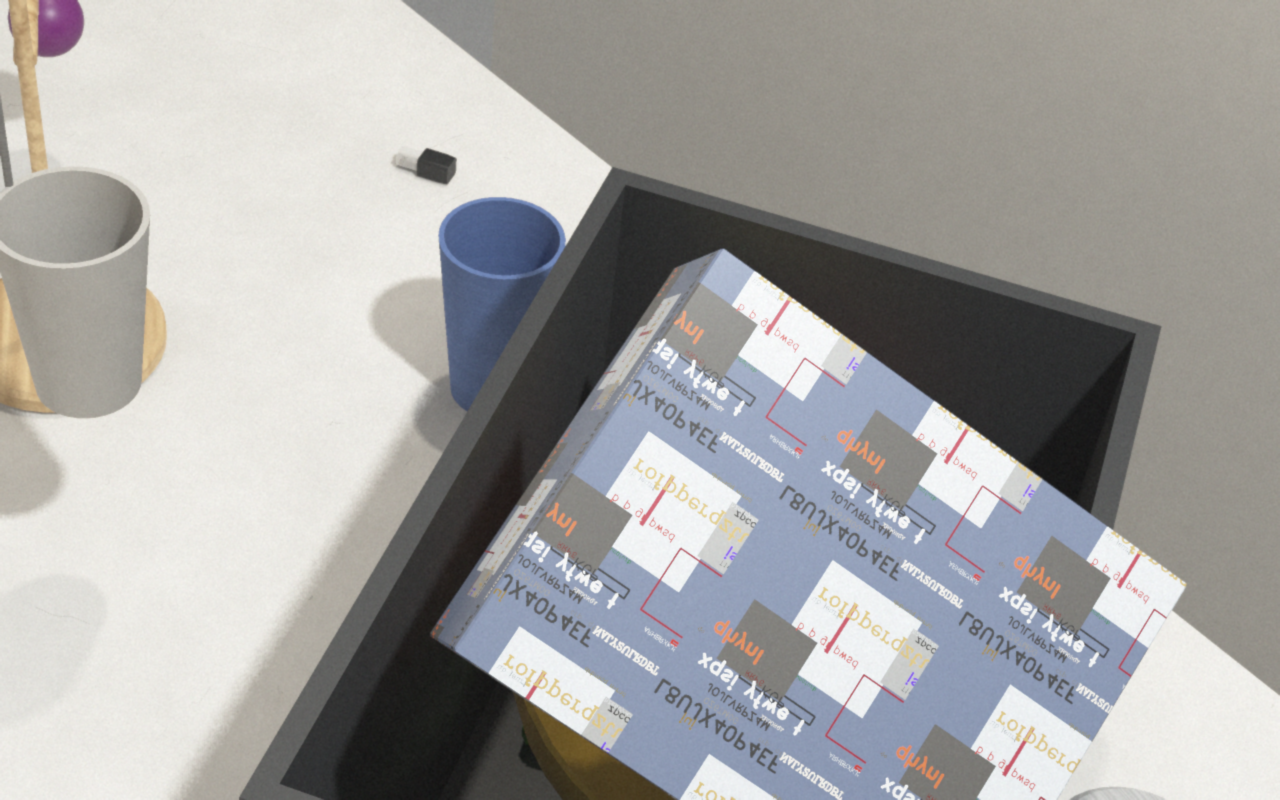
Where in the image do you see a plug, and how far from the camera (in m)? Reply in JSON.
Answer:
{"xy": [428, 163], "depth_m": 1.283}

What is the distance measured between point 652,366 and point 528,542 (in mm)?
72

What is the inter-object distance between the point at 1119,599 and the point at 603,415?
19.4cm

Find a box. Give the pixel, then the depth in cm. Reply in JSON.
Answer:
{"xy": [802, 574], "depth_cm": 70.0}

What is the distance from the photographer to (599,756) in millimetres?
843

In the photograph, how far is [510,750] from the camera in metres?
0.99

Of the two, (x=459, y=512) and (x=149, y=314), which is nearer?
(x=459, y=512)

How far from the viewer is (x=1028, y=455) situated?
38.67 inches

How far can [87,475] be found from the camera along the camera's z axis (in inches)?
42.90

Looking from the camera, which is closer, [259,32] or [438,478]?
[438,478]

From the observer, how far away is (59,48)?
1.19 m

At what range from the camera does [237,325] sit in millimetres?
1183

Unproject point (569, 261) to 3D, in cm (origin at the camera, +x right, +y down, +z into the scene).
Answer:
(-3.1, -6.1, 91.3)

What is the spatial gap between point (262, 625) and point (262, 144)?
389mm

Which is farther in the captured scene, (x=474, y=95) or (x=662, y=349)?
(x=474, y=95)

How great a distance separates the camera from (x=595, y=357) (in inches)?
39.69

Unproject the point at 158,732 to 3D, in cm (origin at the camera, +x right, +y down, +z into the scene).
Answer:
(-22.8, 15.7, 97.8)

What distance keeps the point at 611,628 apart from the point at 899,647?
0.331 feet

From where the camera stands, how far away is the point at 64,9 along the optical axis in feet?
3.88
